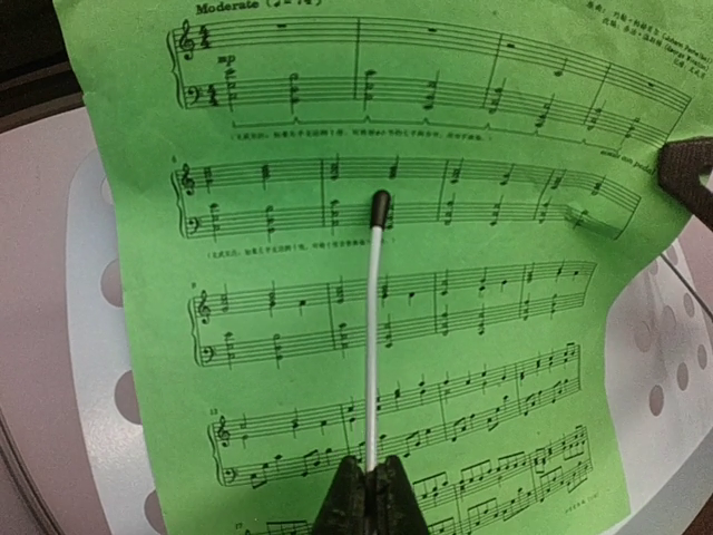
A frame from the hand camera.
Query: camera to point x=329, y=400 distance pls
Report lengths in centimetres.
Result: 12.3 cm
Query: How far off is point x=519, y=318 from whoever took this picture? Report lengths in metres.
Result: 0.146 m
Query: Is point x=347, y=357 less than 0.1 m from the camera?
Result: nope
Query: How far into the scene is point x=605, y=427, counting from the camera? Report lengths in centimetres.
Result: 15.5 cm
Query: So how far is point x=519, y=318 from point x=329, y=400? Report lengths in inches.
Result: 3.3 in
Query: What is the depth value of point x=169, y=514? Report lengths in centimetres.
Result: 10.0 cm
